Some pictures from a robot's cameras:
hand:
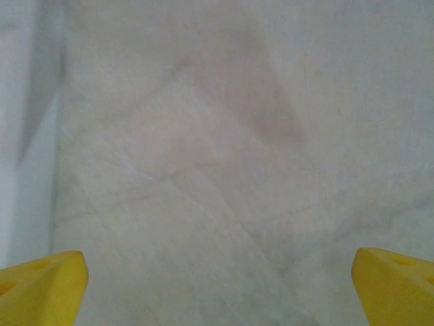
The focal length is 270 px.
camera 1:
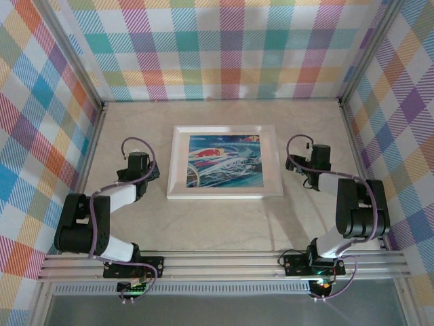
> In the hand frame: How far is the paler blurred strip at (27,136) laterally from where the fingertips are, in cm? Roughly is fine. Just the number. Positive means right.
-12
